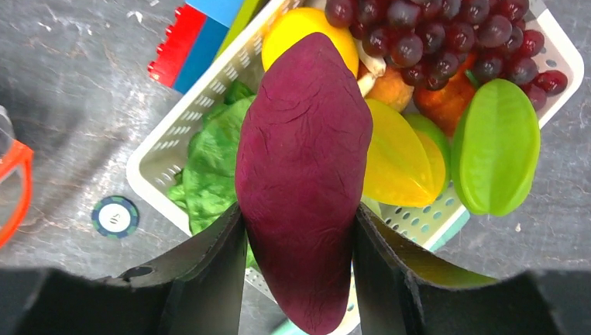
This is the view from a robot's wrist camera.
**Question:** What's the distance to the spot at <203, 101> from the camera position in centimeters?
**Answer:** 24.2 centimeters

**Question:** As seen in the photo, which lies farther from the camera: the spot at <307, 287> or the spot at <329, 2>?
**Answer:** The spot at <329, 2>

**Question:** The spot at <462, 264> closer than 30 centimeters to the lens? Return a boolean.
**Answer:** False

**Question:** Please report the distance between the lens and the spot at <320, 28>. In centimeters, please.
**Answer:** 21.5 centimeters

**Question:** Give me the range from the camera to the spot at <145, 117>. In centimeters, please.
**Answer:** 29.9 centimeters

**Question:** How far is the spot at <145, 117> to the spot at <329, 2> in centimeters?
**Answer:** 18.9 centimeters

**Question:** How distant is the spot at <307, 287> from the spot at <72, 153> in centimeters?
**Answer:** 26.9 centimeters

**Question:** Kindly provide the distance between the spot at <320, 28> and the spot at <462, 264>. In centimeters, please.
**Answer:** 29.8 centimeters

